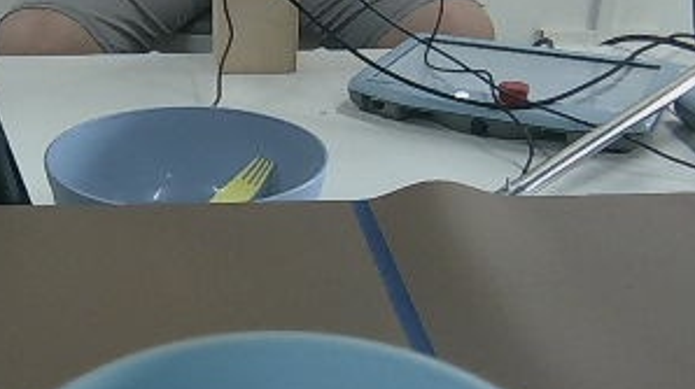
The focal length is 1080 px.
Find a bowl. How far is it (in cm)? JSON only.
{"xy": [162, 154], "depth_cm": 82.8}
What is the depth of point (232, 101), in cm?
114.2
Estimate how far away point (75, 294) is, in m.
0.556
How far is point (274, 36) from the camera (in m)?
1.218
